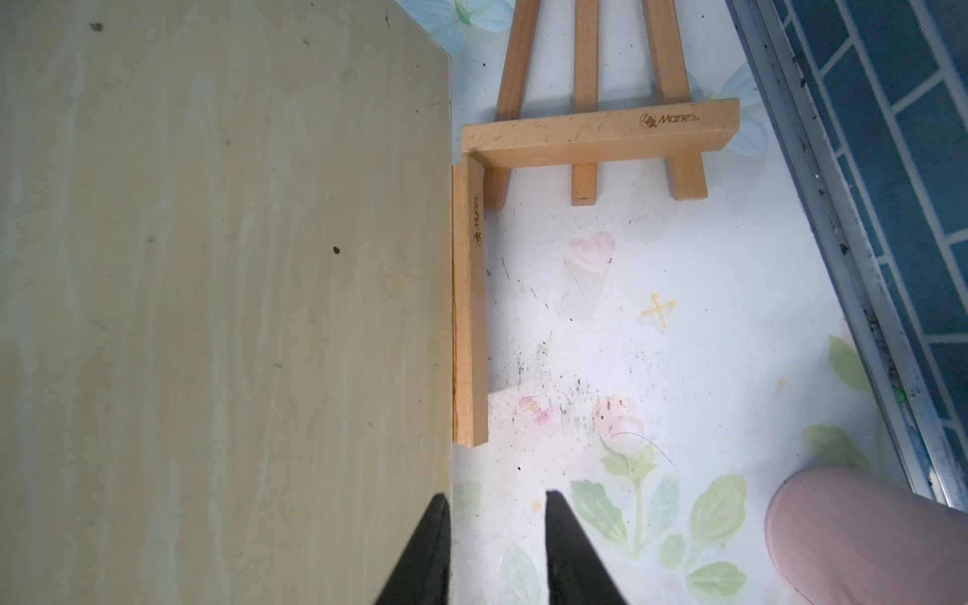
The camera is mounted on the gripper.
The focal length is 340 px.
1. I need to point straight at the standing board seen at (x=210, y=261). How much left/right, how much up/down?
left 11.1cm and up 4.4cm
2. Would a 4cm advance of the TCP along its approach vector fall short of the standing board seen at (x=210, y=261)?
yes
3. With 3cm more along my pointing direction, would I still be short of the pink cup seen at (x=864, y=534)?
yes
4. Horizontal and vertical move so the jaws point at the pink cup seen at (x=864, y=534)?
right 20.3cm and down 9.4cm
